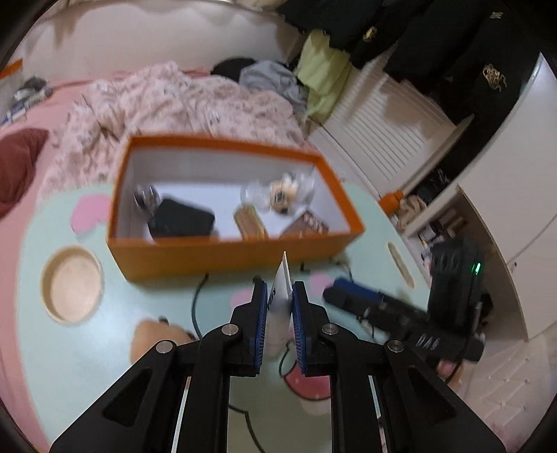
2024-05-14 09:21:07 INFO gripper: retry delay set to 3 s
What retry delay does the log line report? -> The log line reports a retry delay of 3 s.
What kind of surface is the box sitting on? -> A pale green surface with colored circles
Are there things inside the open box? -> Yes, there are several small items inside the box.
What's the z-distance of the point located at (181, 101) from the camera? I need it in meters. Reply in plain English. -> It's about 0.505 m away.
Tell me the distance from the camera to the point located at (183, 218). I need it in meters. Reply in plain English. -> 0.185 m or so.
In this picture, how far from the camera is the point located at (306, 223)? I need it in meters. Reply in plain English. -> Somewhere near 0.258 m.
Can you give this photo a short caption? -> Black gripper near an open box of odds and ends
